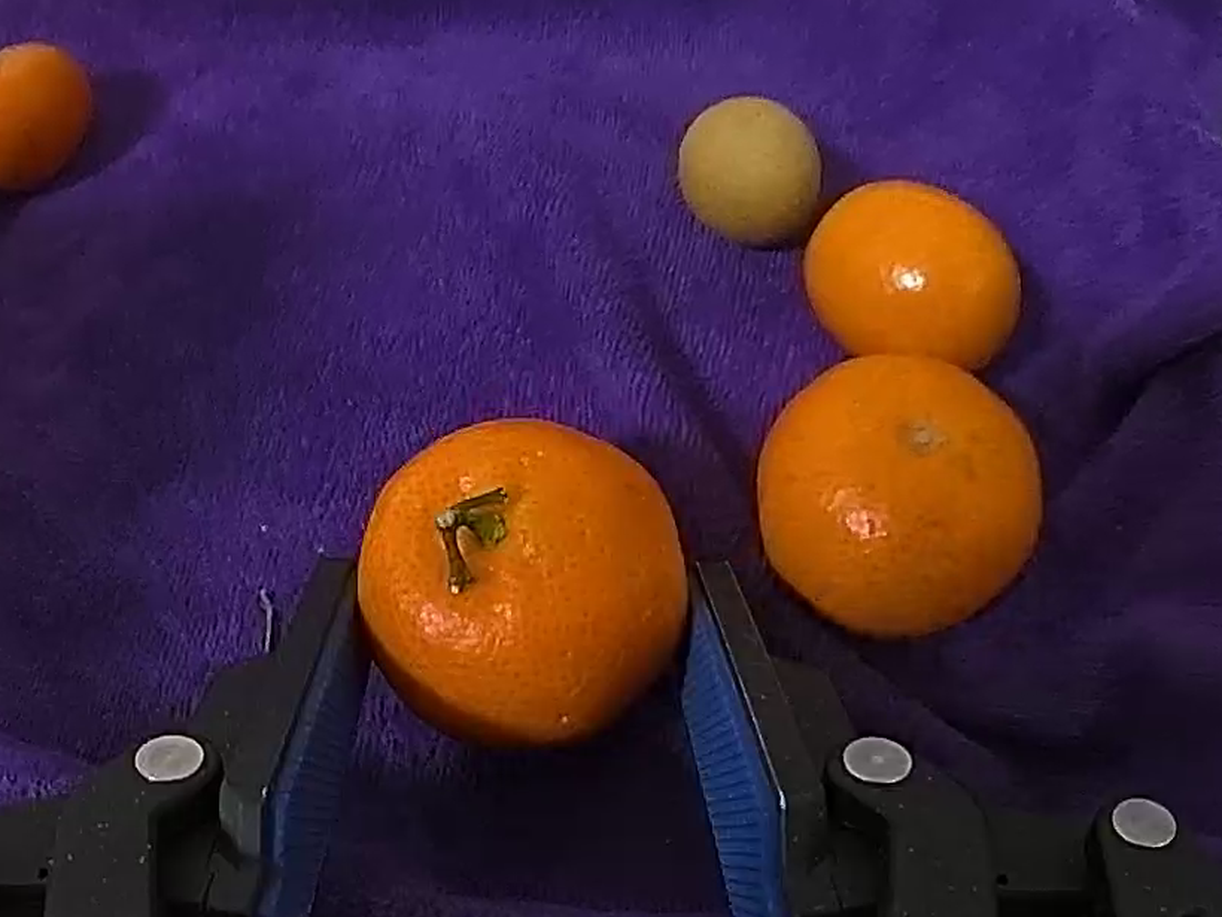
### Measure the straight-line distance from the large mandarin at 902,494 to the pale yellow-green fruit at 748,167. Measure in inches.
2.7 in

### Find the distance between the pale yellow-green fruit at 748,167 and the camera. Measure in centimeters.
15.4 cm

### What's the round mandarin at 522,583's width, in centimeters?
3.9 cm

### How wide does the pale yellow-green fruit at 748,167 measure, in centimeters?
2.6 cm

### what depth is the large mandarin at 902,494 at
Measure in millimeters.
108 mm

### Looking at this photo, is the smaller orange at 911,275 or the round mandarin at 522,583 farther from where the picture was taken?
The smaller orange

